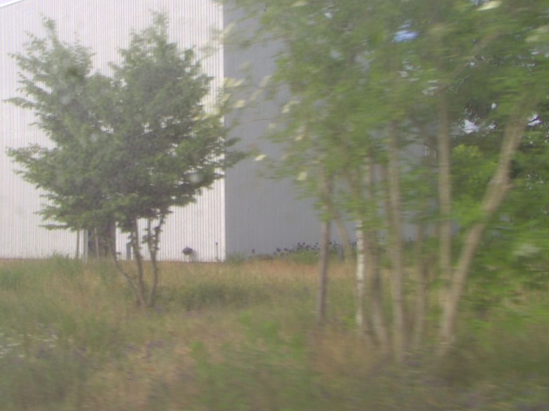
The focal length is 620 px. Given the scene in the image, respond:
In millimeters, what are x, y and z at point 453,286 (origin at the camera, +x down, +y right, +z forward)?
(498, 1086, 4215)

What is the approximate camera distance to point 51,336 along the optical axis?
17.8 feet

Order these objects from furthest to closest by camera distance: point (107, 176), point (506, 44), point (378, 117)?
point (107, 176) → point (378, 117) → point (506, 44)

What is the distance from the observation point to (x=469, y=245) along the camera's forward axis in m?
4.38

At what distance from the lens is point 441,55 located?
161 inches

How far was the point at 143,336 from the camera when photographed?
635cm

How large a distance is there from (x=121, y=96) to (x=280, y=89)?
4.45 m

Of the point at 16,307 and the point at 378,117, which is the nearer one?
the point at 378,117

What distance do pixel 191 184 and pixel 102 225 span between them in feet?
4.72

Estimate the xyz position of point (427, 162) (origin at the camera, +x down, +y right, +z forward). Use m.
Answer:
(-0.29, 1.05, 4.77)

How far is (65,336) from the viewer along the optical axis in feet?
19.7

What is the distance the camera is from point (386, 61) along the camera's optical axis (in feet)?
14.0

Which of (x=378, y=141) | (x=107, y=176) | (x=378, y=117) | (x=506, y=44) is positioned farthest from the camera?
(x=107, y=176)

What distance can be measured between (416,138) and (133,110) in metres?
4.85

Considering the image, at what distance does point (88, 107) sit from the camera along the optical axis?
29.3 feet

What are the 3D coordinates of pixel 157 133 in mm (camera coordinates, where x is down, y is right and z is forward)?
(-1036, -1751, 9213)

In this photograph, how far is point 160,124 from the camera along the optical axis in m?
8.89

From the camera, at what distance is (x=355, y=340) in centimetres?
545

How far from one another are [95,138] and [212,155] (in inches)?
72.7

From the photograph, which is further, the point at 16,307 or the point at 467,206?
the point at 16,307

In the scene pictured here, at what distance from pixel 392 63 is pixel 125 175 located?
15.5 feet

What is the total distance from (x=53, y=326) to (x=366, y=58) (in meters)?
3.72
